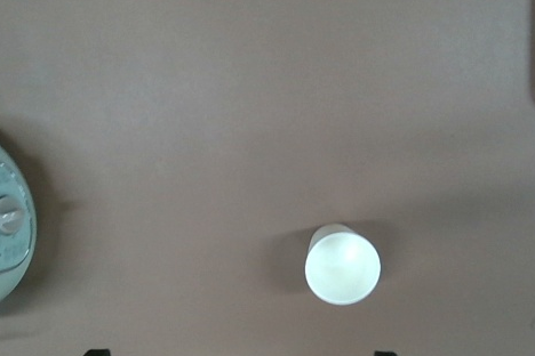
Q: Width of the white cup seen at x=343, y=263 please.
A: about 0.078m
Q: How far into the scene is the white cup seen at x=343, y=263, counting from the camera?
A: about 0.455m
